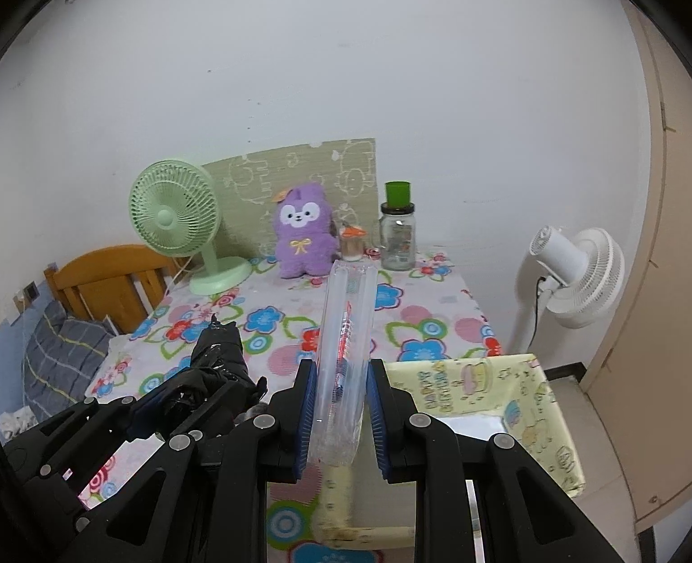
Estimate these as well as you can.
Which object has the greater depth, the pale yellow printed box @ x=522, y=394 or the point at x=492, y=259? It's the point at x=492, y=259.
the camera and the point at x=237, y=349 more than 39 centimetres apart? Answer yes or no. No
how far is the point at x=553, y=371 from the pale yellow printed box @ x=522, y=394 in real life 117.4 centimetres
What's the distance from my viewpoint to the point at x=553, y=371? Depth: 100.8 centimetres.
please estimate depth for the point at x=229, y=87 Approximately 52.5 centimetres.
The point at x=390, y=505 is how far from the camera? It's 19.4 centimetres away.
